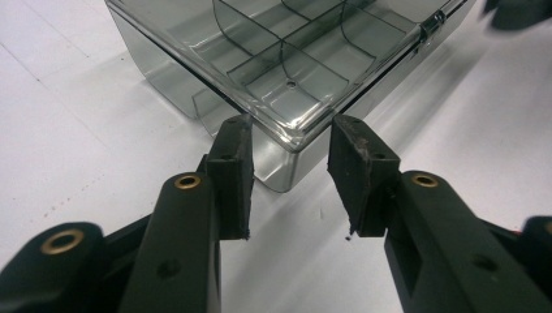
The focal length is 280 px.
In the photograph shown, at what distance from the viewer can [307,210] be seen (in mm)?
132

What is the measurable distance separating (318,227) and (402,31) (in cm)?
16.6

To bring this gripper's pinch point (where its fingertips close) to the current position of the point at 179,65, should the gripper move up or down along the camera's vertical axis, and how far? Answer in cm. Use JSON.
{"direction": "up", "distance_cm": 3.3}

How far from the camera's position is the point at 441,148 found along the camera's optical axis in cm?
15.5

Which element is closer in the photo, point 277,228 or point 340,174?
point 340,174

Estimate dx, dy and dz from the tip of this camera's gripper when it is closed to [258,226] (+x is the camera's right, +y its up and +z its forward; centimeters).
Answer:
(-1.3, -3.5, 1.8)

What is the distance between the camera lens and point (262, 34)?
197 millimetres

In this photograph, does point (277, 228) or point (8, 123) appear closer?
point (277, 228)

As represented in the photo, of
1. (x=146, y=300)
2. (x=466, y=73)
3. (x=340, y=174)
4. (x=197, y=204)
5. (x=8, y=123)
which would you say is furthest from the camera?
(x=466, y=73)

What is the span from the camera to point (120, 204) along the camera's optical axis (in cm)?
12.7

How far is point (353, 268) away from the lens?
11.9cm

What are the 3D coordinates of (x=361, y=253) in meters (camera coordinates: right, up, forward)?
(0.037, -0.042, 0.122)

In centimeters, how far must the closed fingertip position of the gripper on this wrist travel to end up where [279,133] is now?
1.4

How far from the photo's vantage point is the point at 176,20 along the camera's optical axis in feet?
0.54

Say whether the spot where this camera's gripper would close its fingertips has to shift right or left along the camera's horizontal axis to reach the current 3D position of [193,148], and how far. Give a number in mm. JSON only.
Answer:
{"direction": "left", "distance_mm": 48}

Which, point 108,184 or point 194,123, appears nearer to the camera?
point 108,184

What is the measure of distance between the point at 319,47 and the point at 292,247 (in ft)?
0.44

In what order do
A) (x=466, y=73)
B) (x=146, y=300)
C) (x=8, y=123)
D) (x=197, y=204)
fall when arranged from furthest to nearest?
(x=466, y=73), (x=8, y=123), (x=197, y=204), (x=146, y=300)

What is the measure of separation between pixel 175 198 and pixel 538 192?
176 millimetres

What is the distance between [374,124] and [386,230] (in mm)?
92

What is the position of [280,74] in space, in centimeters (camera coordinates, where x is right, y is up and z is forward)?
(0.2, 5.0, 17.2)

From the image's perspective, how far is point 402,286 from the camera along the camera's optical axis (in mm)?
67

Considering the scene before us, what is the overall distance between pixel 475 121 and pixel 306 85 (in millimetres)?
103

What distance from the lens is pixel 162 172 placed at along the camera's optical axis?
137 mm

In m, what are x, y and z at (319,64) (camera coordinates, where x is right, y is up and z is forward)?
(0.028, 0.060, 0.183)

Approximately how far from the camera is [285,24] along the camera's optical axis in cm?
20.5

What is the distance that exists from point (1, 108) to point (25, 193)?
60mm
